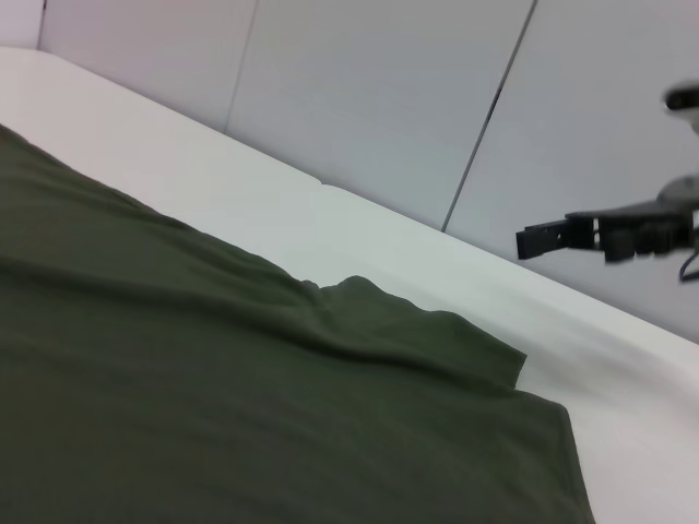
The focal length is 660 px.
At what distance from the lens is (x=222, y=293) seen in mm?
507

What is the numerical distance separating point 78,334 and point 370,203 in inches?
22.21

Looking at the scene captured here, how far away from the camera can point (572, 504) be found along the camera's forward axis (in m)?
0.405

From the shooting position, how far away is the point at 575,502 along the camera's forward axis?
1.335 ft

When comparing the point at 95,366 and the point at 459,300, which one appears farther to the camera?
the point at 459,300

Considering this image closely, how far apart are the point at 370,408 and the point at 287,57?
0.642 meters

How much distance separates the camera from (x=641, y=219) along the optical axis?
520 mm

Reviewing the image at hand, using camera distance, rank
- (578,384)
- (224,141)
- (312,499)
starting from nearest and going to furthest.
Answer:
(312,499), (578,384), (224,141)

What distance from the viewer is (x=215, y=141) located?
3.157 ft

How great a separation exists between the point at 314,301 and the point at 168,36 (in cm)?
64.7

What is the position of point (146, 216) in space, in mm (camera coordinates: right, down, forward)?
(-179, -46, 613)

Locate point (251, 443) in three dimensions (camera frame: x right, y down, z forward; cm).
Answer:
(-4.9, 9.7, 36.6)

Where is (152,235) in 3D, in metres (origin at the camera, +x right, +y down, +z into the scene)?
(-0.165, -0.027, 0.582)

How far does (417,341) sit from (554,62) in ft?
1.437

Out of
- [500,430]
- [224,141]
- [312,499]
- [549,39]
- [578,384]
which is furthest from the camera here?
[224,141]

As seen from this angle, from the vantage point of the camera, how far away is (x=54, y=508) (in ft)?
0.944

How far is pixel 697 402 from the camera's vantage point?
24.41 inches

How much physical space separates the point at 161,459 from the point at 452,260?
52.0 centimetres

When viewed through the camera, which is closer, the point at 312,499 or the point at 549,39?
the point at 312,499

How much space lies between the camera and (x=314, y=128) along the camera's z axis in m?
0.947

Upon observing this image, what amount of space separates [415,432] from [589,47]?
21.91 inches

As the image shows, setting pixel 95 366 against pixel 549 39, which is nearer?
pixel 95 366

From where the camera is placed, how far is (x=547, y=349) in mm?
625
